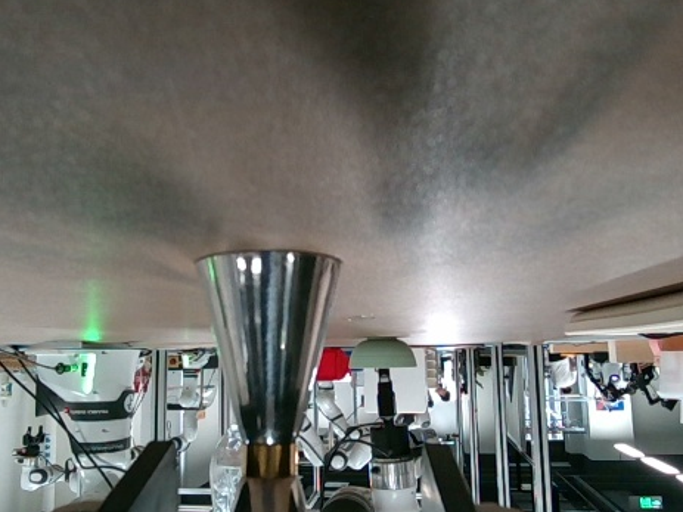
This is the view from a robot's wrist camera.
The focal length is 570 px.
Getting the TCP in line with the jigger at x=266, y=340 takes 0.3in to the left and 1.8in up.
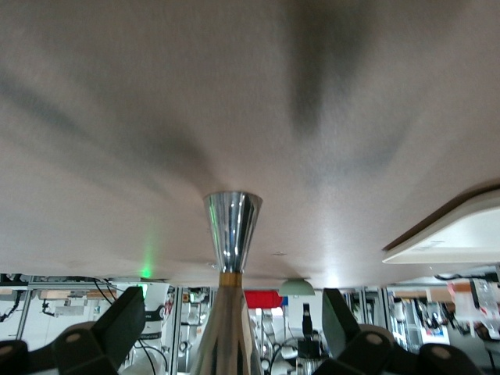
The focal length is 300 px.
Getting the TCP in line with the jigger at x=232, y=226 takes 0.1in to the left and 1.4in up.
